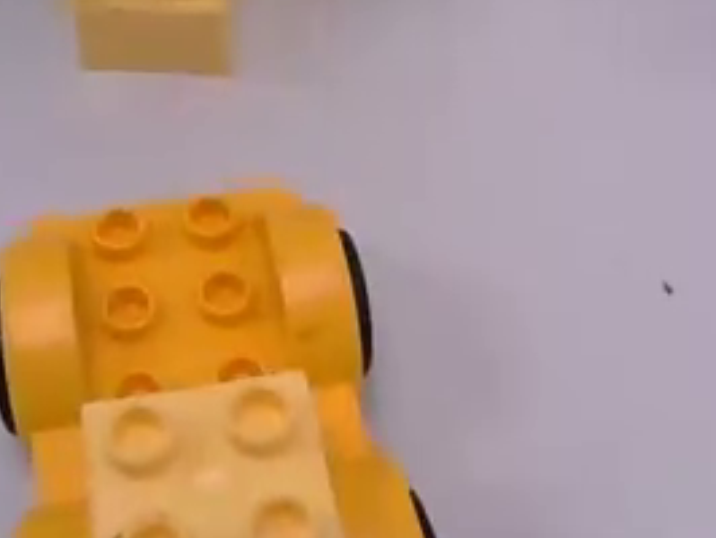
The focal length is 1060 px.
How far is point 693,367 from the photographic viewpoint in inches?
7.86

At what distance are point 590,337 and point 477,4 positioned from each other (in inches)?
3.60

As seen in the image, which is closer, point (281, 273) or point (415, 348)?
point (281, 273)

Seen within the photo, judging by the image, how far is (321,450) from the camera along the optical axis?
0.472 feet

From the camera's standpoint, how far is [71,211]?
0.686 ft

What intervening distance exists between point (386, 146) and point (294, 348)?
7.2 cm

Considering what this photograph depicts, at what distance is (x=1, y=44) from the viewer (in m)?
0.235

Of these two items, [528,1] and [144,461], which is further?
[528,1]

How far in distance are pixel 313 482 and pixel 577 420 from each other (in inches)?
2.66

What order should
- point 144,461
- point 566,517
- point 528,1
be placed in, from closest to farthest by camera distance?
point 144,461
point 566,517
point 528,1

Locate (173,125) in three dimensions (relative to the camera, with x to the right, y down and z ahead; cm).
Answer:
(-4.0, -3.1, 22.4)

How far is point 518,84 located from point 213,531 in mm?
137

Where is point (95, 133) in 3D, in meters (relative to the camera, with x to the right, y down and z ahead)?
(-0.056, -0.029, 0.221)

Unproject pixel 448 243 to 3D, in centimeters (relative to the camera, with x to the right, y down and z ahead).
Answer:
(1.7, -0.5, 21.1)

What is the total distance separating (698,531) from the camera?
7.17 inches

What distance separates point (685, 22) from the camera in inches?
9.92

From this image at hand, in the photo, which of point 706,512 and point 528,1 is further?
point 528,1

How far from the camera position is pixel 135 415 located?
0.143m

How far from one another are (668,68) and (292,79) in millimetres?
85

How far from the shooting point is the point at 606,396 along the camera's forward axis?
0.640 ft

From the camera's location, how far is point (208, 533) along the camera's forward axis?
0.443ft

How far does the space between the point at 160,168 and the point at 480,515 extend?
0.308 feet

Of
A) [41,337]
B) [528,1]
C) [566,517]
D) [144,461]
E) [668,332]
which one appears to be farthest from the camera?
[528,1]
